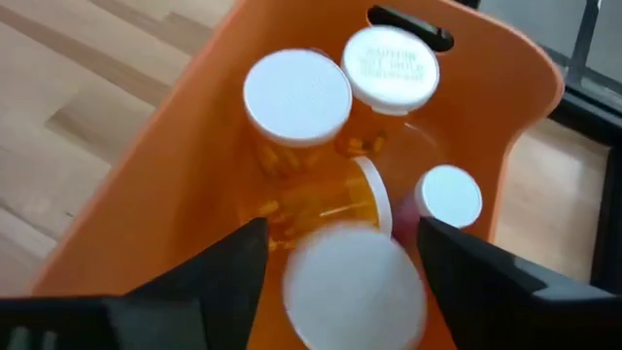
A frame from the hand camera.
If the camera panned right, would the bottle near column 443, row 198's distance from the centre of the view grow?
No.
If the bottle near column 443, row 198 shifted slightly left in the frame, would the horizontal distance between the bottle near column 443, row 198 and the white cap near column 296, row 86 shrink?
Yes.
